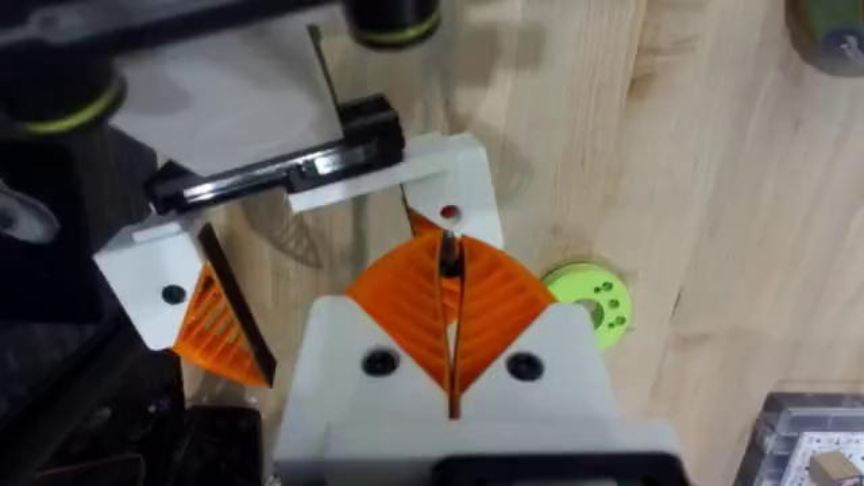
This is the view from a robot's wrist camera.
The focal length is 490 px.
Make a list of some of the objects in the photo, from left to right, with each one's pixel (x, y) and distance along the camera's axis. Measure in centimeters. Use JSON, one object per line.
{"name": "lime green plastic disc", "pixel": [608, 301], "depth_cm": 43.0}
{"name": "clear plastic box", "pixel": [775, 434], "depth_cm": 49.0}

